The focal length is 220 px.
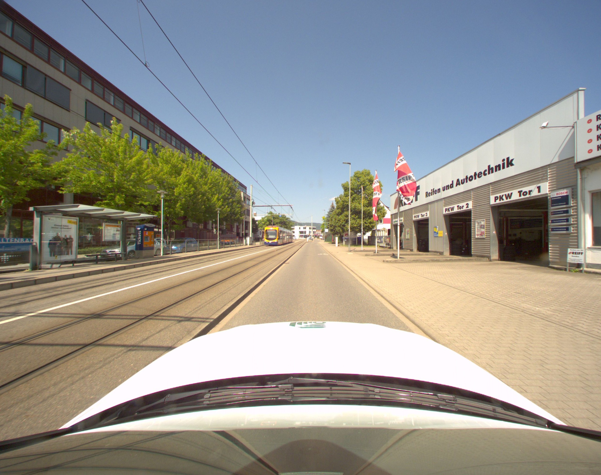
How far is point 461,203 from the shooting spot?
14855 mm

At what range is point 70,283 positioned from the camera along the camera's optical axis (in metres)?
6.76

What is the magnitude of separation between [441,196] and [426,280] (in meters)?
12.5

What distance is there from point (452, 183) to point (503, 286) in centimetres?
1196

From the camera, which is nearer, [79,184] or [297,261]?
[297,261]

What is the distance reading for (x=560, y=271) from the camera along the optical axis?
804 cm

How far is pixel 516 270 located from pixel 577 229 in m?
2.45

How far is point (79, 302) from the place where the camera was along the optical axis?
4.71 m

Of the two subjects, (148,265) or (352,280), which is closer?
(352,280)

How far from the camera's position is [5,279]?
618cm

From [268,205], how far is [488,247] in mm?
30154

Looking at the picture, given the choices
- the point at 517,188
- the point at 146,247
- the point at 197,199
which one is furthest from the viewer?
the point at 197,199

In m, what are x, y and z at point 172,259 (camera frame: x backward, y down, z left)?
(-12.73, 1.30, 7.51)

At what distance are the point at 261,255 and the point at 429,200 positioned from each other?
47.9ft

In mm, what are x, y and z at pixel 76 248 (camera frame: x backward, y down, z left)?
(-9762, 520, 9917)

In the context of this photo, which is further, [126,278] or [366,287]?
[126,278]

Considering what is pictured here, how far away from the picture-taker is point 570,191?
28.3ft

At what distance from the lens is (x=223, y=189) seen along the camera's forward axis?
35442 millimetres

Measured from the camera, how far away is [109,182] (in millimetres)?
17336

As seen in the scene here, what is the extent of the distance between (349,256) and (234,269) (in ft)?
31.7

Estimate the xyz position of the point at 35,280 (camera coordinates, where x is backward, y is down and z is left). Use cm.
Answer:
(-643, 126, 771)

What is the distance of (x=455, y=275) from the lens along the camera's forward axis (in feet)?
26.4

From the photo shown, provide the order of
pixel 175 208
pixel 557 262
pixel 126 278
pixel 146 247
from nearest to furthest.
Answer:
pixel 126 278 < pixel 557 262 < pixel 146 247 < pixel 175 208
